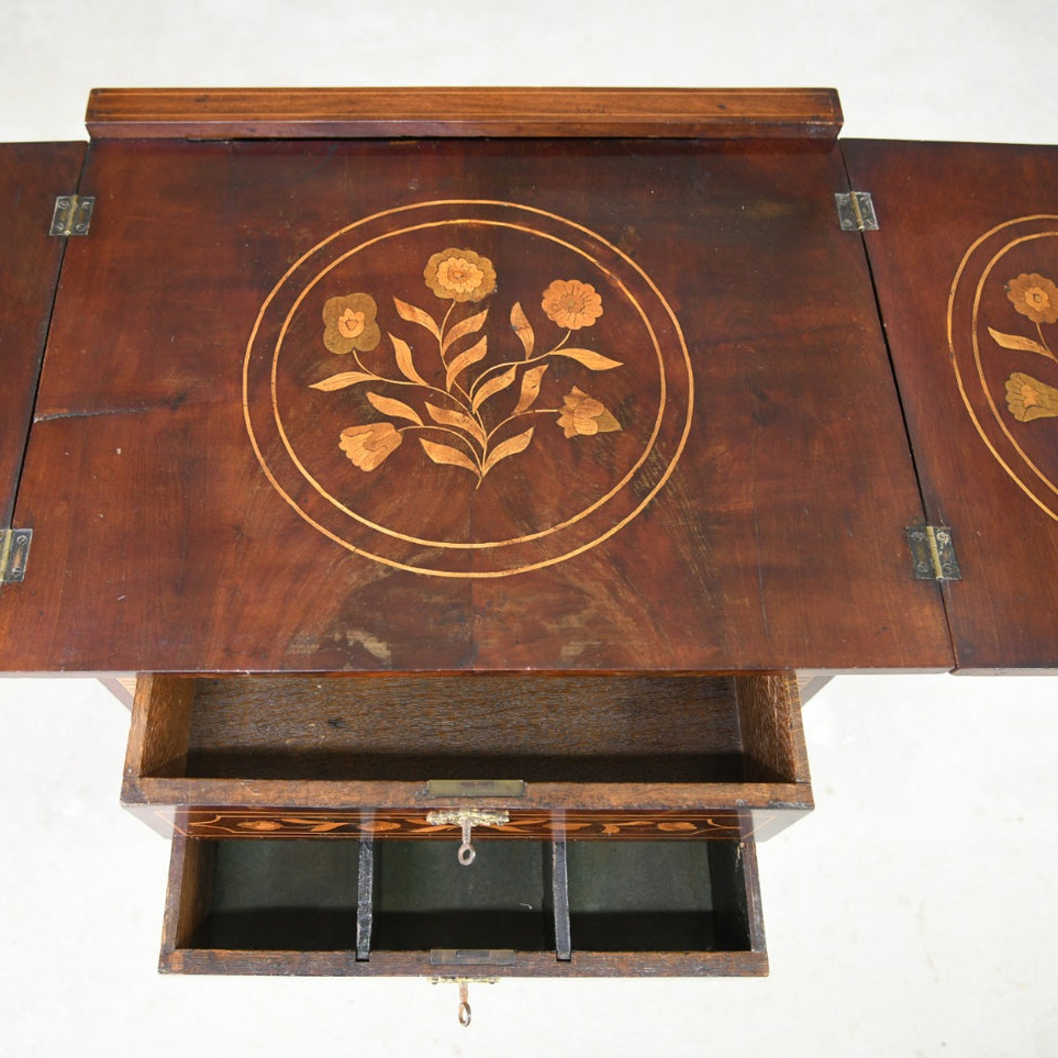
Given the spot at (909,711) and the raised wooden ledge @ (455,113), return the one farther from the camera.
the spot at (909,711)
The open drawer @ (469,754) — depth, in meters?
Maybe 0.873 meters.
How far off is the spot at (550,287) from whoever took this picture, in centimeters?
The camera is 77.1 centimeters from the spot at (550,287).
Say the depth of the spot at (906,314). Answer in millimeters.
769 millimeters or so.
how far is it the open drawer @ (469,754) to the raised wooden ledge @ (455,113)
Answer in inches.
They're about 18.6 inches apart.
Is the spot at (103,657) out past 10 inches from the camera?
yes
